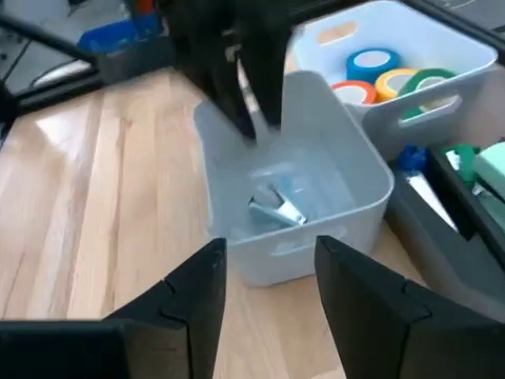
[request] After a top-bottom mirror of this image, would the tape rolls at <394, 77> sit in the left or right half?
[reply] right
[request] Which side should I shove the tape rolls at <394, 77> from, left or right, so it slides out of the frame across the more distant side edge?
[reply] right
